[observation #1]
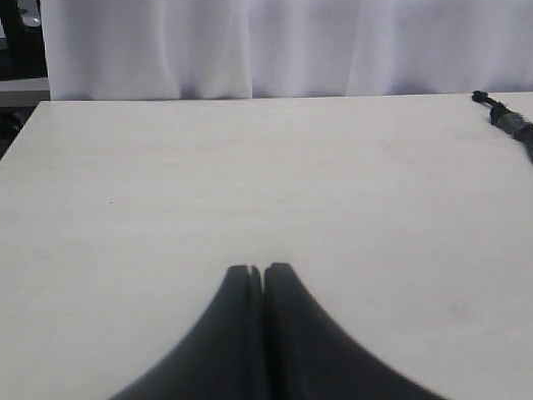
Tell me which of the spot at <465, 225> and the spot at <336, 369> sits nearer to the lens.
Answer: Looking at the spot at <465, 225> and the spot at <336, 369>, the camera sits closer to the spot at <336, 369>.
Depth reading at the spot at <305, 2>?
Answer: The camera is separated from the spot at <305, 2> by 61.8 centimeters.
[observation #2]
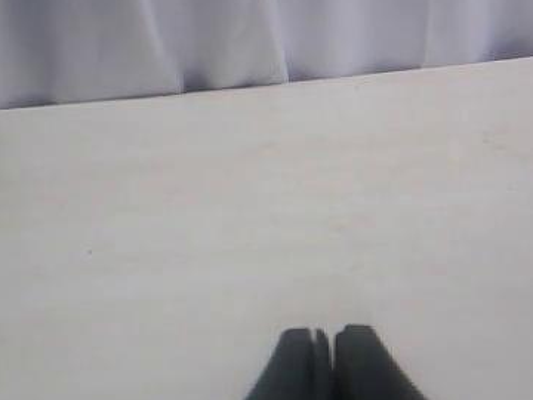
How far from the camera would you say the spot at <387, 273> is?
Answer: Seen from the camera, the spot at <387, 273> lies at a depth of 43.2 centimeters.
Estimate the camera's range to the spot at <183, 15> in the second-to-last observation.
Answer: The depth of the spot at <183, 15> in the second-to-last observation is 60.7 centimeters.
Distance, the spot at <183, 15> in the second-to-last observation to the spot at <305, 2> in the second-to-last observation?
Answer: Measured in 3D, the distance from the spot at <183, 15> in the second-to-last observation to the spot at <305, 2> in the second-to-last observation is 15.1 centimeters.
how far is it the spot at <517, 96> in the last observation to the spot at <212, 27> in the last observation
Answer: The spot at <212, 27> in the last observation lies at a distance from the spot at <517, 96> in the last observation of about 27.2 centimeters.
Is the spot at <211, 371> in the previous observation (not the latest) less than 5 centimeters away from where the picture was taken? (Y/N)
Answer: N
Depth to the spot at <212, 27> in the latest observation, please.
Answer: The z-distance from the camera to the spot at <212, 27> in the latest observation is 65.1 centimeters.
